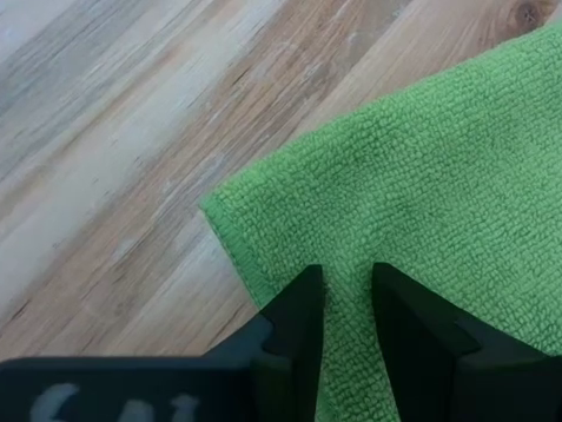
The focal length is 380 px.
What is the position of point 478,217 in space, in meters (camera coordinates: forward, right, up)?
(0.109, 0.059, -0.002)

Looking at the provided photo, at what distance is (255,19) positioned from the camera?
5.21 inches

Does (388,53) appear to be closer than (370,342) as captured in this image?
No

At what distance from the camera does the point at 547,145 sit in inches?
4.51

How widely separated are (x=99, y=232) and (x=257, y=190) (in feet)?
0.161

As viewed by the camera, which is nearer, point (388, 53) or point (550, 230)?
point (550, 230)

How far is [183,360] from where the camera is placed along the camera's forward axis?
0.036 meters

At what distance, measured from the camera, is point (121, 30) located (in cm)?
13.1

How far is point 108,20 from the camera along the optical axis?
0.132 meters

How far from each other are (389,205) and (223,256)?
0.051m

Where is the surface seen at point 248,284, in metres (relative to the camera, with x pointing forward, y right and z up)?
(0.104, -0.009, -0.020)

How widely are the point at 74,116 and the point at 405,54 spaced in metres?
0.110

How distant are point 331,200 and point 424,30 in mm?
75

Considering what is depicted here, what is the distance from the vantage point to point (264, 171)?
106mm

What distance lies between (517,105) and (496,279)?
5.5 centimetres

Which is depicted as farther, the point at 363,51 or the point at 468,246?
the point at 363,51

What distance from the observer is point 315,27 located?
132 mm

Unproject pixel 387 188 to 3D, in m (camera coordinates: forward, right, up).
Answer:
(0.109, 0.031, 0.007)

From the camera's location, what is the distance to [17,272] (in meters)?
0.113

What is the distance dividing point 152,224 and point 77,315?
0.032m

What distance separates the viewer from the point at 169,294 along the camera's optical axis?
11.1cm
